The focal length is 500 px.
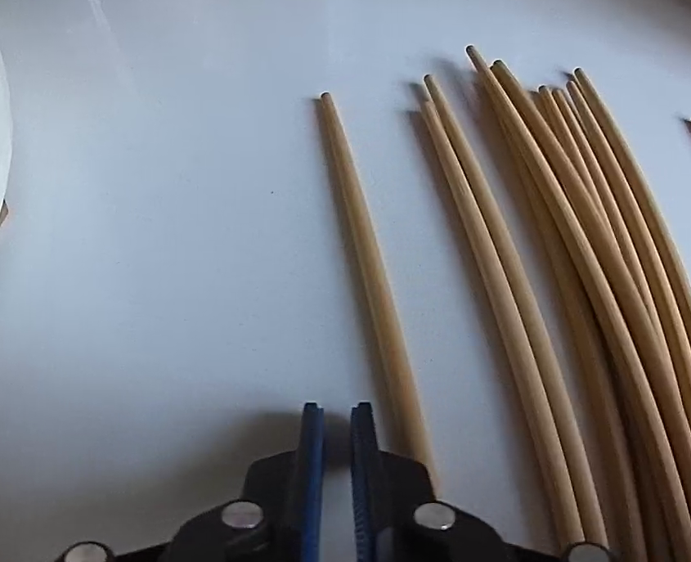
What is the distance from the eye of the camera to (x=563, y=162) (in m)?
0.162

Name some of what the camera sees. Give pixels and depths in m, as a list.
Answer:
- glossy white countertop (190, 170): 0.168 m

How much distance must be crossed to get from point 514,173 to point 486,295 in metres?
0.051

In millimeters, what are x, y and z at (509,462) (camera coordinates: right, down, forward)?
(45, 49, 125)

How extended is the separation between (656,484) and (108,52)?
277 millimetres

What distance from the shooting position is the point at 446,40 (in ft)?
0.677

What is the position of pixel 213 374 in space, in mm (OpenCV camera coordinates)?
(-37, 26, 135)

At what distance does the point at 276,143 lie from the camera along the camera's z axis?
17.4cm

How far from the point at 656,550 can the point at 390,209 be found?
0.136m

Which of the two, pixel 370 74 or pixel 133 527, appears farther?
pixel 370 74

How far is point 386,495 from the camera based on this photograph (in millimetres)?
84

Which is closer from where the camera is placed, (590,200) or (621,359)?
(621,359)

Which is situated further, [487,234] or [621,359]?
[487,234]

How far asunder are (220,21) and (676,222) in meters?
0.219

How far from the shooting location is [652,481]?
4.64 inches

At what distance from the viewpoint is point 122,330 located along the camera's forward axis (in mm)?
140

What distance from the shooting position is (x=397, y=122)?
0.591 feet

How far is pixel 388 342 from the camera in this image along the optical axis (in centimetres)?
13.8
